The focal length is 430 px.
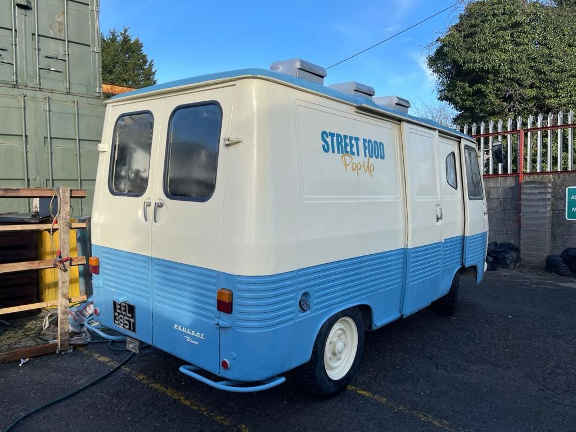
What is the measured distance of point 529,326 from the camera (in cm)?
556

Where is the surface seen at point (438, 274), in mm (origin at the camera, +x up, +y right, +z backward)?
(-655, 1700, -4879)

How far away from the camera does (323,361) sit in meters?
3.37

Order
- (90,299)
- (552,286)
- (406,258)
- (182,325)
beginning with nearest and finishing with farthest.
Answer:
(182,325) < (406,258) < (90,299) < (552,286)

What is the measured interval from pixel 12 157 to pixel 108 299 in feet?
15.5

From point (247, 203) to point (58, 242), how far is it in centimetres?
341

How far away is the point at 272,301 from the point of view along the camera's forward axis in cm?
283

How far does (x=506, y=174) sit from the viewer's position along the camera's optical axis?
948 centimetres

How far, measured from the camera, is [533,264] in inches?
355

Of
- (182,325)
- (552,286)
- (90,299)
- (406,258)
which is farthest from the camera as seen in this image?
(552,286)

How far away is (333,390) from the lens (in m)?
3.51

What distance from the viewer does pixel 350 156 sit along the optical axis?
3.56 metres

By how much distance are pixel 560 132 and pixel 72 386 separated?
30.8 ft

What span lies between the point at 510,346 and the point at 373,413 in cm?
234

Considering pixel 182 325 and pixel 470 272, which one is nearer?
pixel 182 325

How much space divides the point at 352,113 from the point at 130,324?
2.52 meters

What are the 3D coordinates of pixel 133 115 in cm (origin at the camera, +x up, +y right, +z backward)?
(84, -129, -359)

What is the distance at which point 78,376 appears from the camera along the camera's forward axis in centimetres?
390

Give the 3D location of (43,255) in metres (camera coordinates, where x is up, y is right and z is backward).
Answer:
(-0.50, -3.06, -5.43)

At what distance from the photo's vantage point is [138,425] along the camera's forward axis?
10.2 ft

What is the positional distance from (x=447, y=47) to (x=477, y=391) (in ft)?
43.7

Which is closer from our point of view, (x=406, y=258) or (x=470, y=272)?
(x=406, y=258)

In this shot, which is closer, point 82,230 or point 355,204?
point 355,204
